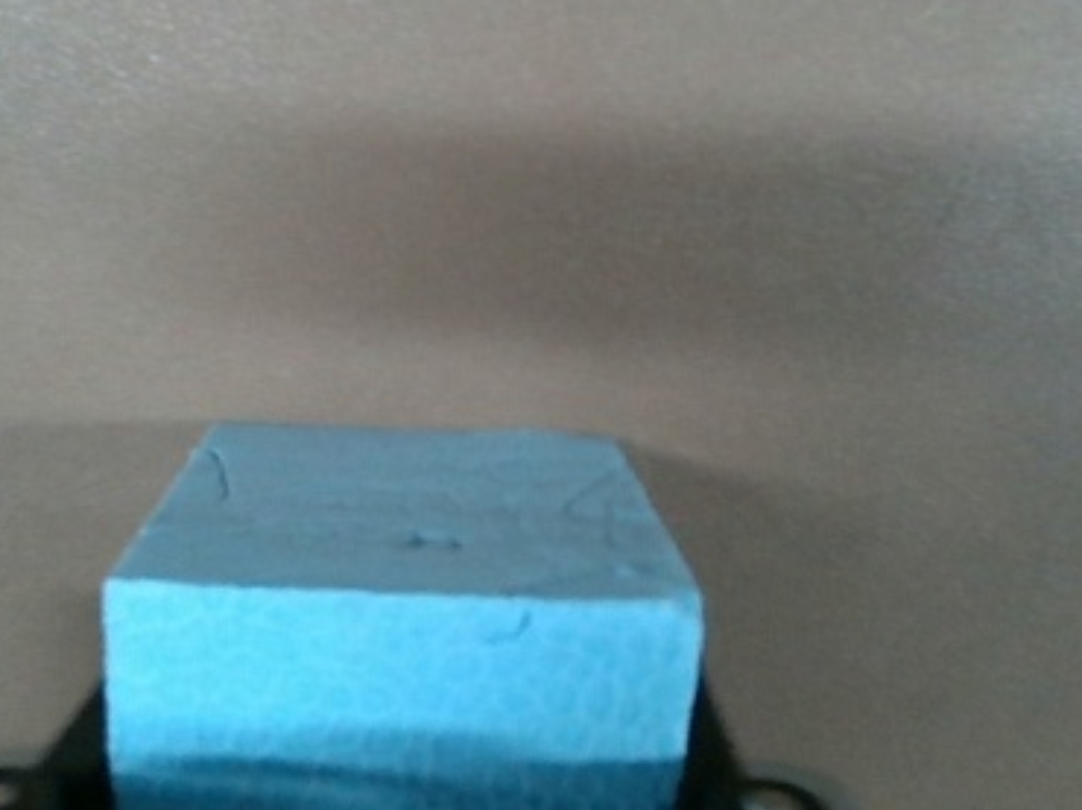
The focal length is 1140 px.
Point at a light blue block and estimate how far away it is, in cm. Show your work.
Pixel: (405, 653)
Endpoints: (109, 710), (688, 710)
Size in pixels = 688 − 109 = 579 px
Actual size ≈ 5.9 cm
Depth = focal length × actual size ÷ size in pixels = 1140 × 5.9 ÷ 579 = 11.6 cm
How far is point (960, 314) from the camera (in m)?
0.170
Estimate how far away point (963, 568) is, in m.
0.177
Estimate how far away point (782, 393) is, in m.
0.170
